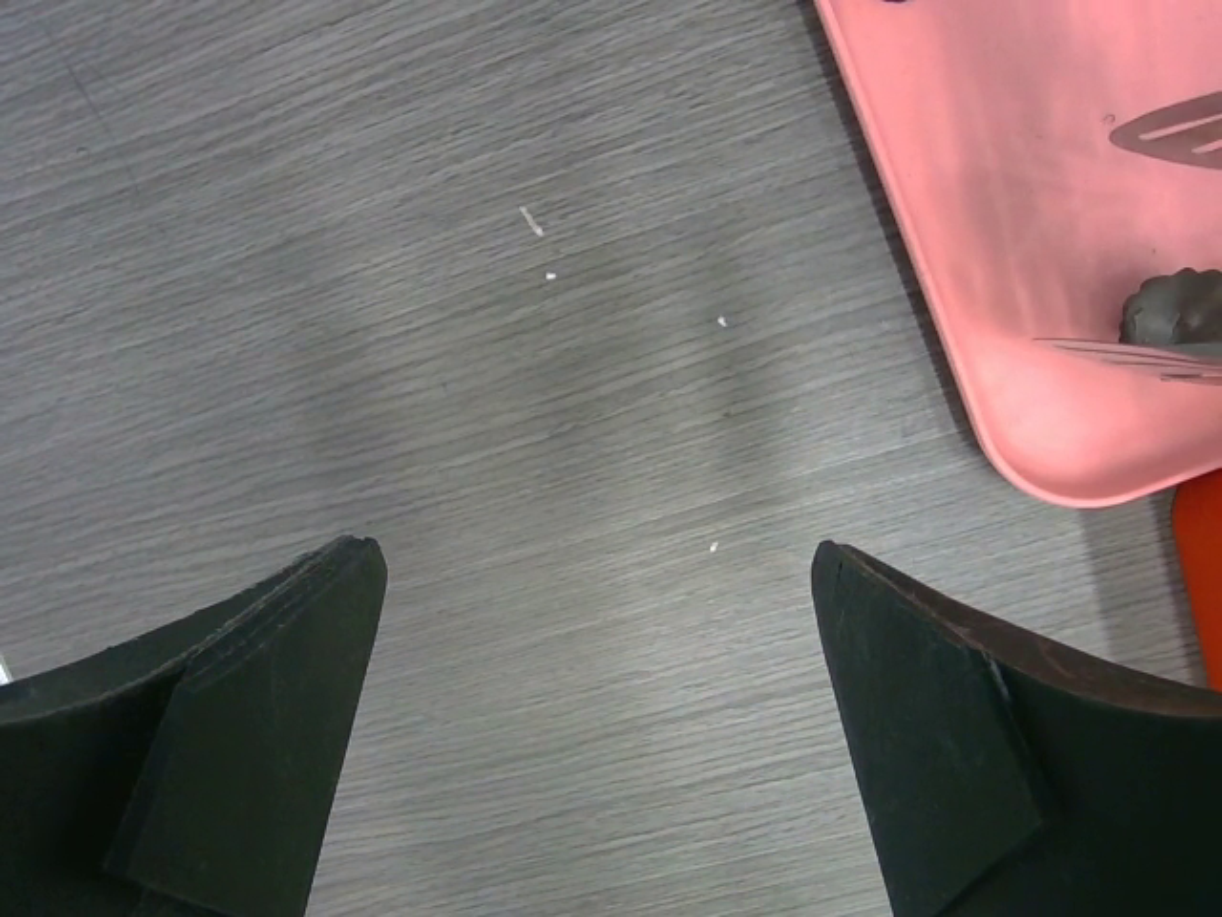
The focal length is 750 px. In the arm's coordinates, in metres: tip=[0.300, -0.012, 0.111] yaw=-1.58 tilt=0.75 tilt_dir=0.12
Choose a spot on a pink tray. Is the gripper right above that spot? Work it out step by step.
Pink tray: pixel (990, 104)
Where the gripper would land: (632, 478)
Offset right in the picture ≈ 0.103 m
Offset up in the picture ≈ 0.112 m
Picture right, in the arm's axes = (cos(yaw), sin(yaw)) = (cos(-1.58), sin(-1.58)) = (-0.009, -1.000)
Picture up, in the arm's axes = (-sin(yaw), cos(yaw)) = (1.000, -0.009)
Move = offset right · picture right + offset up · picture up = 0.103 · (-0.009, -1.000) + 0.112 · (1.000, -0.009) = (0.111, -0.104) m
Target = tip + move = (0.300, -0.012) + (0.111, -0.104) = (0.411, -0.116) m
Length of the move = √(0.111² + (-0.104)²) = 0.152 m
Lined up (within 0.02 m)? 0.152 ≥ 0.02, so no
